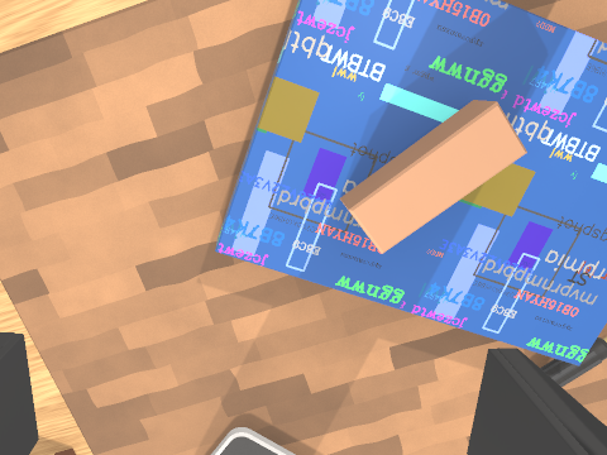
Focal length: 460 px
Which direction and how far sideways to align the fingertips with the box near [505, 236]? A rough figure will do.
13 cm right.

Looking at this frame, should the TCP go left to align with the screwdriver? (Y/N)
N.

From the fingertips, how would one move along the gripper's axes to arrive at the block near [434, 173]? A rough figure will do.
8 cm right, 1 cm up, 14 cm forward.

